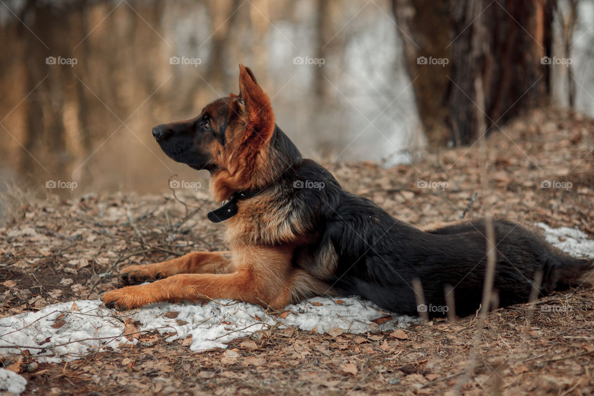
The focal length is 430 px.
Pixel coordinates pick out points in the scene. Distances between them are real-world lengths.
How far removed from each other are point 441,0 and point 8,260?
9.48m

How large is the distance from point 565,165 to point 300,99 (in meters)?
14.6

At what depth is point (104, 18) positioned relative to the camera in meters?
16.9

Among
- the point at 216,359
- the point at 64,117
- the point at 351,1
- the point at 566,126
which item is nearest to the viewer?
the point at 216,359

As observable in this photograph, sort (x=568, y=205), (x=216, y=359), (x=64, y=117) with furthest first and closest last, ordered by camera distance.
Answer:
(x=64, y=117) > (x=568, y=205) > (x=216, y=359)

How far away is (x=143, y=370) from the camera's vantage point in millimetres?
3016

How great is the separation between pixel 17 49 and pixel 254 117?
606 inches

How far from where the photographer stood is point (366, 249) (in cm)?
388

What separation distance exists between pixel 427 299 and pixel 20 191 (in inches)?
222

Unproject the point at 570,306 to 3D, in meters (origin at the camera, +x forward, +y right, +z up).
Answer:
(3.70, 2.38, -0.94)

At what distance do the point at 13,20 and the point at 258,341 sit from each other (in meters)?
16.7

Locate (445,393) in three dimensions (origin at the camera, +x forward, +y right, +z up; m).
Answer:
(2.58, 0.90, -1.19)

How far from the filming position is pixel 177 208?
6523mm

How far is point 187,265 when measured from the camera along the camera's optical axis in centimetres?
447

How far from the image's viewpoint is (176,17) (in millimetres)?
18281

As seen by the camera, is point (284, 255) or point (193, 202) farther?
point (193, 202)

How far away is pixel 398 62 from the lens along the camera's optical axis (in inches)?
641

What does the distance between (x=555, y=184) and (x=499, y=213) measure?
145cm

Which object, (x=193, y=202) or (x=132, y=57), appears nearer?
(x=193, y=202)

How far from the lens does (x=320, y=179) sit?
4.08m

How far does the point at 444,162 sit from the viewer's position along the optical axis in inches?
307

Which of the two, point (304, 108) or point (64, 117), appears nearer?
point (64, 117)

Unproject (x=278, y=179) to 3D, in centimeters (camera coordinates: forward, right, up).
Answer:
(405, -17, 17)
